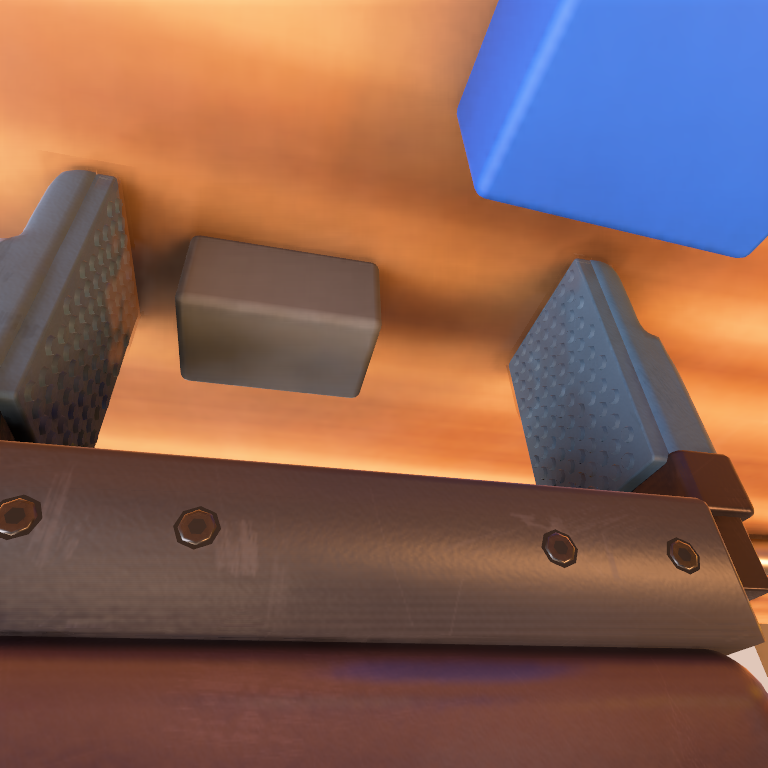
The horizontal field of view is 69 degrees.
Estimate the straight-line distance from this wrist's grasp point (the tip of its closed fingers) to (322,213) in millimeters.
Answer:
20

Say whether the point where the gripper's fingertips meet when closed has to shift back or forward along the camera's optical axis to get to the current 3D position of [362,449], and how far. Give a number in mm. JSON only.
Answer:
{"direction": "forward", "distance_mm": 56}

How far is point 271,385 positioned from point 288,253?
0.095 ft

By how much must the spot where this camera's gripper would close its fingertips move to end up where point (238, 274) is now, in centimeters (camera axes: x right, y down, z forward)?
(-2.1, 0.1, -1.9)

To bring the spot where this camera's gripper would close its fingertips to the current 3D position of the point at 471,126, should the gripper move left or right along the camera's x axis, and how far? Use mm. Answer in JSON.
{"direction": "right", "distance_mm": 22}

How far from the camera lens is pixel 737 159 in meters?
0.08

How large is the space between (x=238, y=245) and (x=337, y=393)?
0.04 meters

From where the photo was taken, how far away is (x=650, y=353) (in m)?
0.11

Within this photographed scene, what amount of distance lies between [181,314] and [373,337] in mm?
37

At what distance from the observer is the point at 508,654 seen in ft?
0.20

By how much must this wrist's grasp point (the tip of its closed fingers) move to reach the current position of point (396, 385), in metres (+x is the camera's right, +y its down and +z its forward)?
(0.012, 0.023, 0.030)

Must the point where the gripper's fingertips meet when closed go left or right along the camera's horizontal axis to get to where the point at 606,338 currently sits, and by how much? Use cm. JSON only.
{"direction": "right", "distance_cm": 5.2}

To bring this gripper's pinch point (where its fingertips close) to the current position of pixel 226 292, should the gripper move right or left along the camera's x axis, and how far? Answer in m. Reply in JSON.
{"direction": "left", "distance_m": 0.022}

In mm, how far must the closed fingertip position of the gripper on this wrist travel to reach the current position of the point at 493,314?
37

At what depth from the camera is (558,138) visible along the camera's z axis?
0.247 ft

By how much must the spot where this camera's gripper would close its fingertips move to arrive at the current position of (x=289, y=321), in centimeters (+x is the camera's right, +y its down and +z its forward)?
(-1.0, 1.0, -2.0)

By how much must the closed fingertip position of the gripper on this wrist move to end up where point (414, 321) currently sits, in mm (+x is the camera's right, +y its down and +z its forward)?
(16, 7, 10)

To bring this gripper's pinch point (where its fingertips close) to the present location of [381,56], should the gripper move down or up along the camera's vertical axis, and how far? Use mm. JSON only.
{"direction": "up", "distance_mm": 31}

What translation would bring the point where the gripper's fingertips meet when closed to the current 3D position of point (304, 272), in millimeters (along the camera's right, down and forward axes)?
(-8, -1, -14)

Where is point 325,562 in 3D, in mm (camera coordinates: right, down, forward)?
(-6, 20, 62)
